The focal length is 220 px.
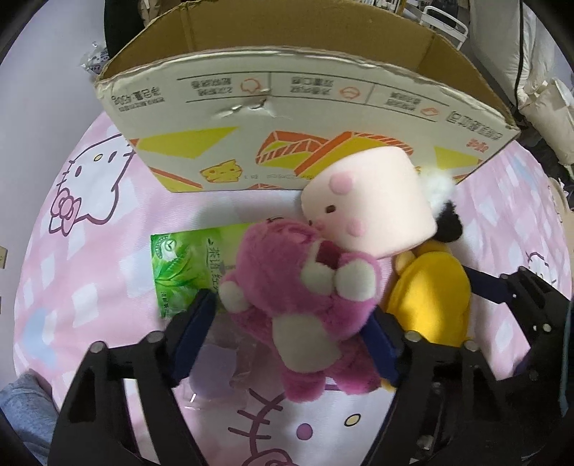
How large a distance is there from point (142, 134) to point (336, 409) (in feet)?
0.68

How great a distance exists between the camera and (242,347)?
12.9 centimetres

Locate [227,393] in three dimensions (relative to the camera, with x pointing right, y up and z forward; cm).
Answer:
(-3.8, -10.9, 11.9)

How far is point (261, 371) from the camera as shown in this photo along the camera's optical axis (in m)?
0.12

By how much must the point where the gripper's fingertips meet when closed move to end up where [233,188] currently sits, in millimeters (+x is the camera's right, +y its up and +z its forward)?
(-36, 68, 25)

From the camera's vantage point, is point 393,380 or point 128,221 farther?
point 128,221

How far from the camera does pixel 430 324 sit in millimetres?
104

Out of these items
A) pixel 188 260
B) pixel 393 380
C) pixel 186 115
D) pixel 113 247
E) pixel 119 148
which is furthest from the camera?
pixel 119 148

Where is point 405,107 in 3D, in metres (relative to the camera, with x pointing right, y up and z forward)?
(0.055, 0.057, 0.077)

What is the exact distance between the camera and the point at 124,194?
15.8cm

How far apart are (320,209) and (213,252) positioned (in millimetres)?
64

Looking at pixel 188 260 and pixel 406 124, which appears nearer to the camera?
pixel 406 124

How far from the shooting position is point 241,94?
7.4cm

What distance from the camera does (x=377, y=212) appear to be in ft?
0.30

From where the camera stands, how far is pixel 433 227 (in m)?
0.10

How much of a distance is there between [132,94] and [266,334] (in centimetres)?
12.6

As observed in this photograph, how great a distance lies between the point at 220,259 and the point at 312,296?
5.9 cm

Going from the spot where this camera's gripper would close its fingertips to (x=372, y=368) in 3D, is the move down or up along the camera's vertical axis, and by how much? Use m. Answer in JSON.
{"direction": "down", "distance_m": 0.039}

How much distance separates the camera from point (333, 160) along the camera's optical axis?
4.90 inches

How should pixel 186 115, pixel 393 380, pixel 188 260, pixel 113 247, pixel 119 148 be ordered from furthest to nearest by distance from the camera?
pixel 119 148
pixel 113 247
pixel 188 260
pixel 186 115
pixel 393 380

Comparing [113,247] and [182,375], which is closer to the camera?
[182,375]

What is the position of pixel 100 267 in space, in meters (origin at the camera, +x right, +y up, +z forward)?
(-0.153, -0.028, 0.137)

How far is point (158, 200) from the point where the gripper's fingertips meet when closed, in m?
0.12

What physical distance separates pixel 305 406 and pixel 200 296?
0.10 meters

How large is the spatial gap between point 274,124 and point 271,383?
0.15 metres

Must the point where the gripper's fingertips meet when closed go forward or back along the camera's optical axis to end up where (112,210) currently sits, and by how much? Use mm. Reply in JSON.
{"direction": "forward", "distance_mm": 23}

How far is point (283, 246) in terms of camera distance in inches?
3.48
